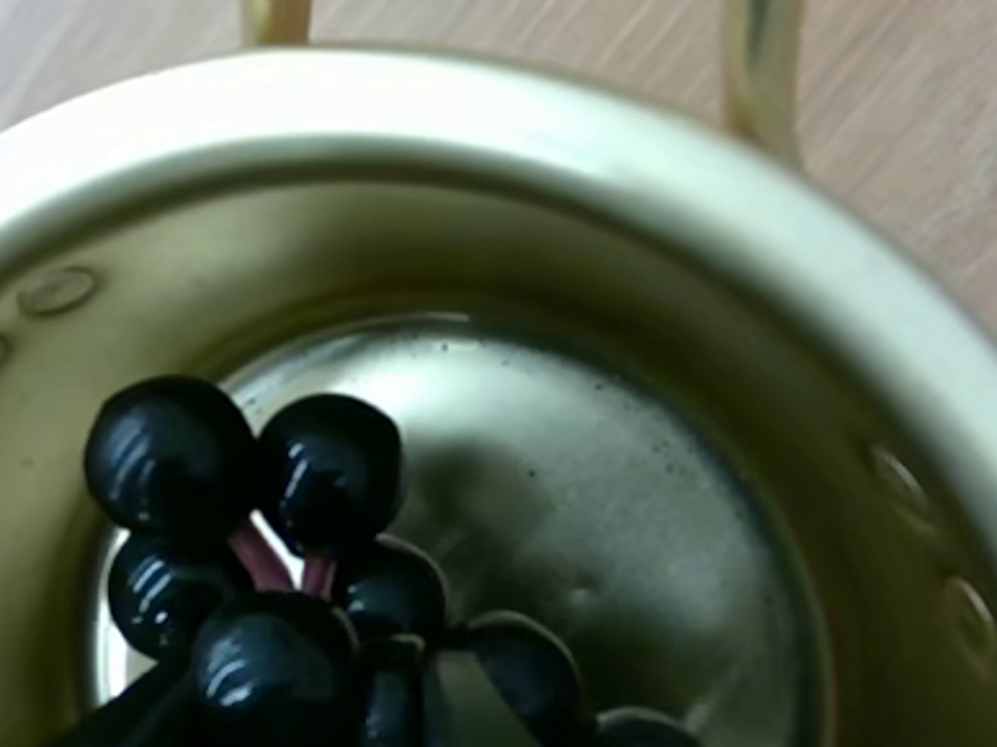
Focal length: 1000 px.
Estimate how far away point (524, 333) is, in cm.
15.9
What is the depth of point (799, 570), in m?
0.15
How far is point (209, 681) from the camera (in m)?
0.10
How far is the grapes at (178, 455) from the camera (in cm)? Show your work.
Real span ≈ 2.0 cm
Edge pixels: (83, 455), (256, 455)
Apparent span = 256 - 83 = 173 px
Distance = focal length · real span / apparent span = 1000 · 2.0 / 173 = 11.6 cm
